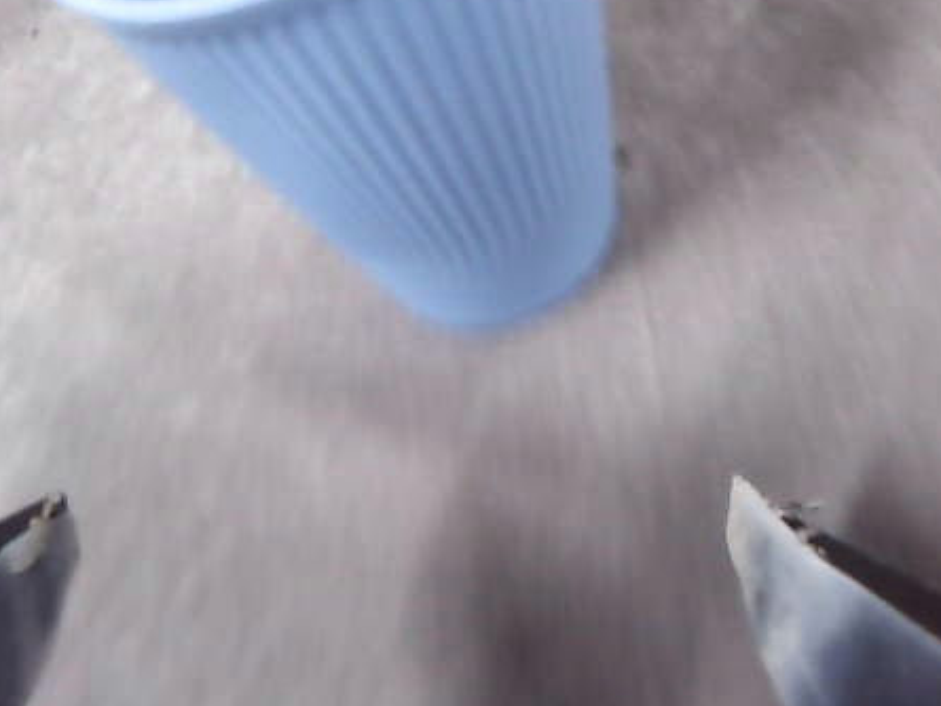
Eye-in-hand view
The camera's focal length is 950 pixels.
Query: How much should the hand move in the plane at right angles to the fingers to point right at the cup located at (352, 66) (centimetres)? A rough figure will do.
Result: left by 1, up by 6
